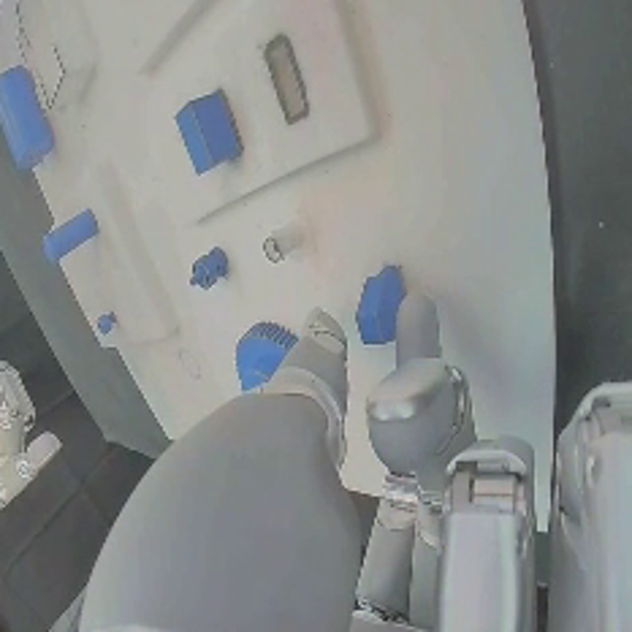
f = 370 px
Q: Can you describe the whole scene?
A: A grey robotic hand reaches over a pale board with several blue pieces of different shapes on it. The board has raised areas and a rectangular slot. Dark floor tiles show in the lower left.
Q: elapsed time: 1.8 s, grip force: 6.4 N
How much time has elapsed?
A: 1.8 s
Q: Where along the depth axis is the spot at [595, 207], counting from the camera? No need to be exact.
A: 4 inches
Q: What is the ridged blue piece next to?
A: The ridged blue piece is next to the grey robotic thumb.
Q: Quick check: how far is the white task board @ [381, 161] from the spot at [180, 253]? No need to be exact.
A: 5 inches
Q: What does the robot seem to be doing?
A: Picking up or placing a blue piece
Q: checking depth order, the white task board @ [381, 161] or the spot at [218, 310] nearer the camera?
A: The white task board @ [381, 161]
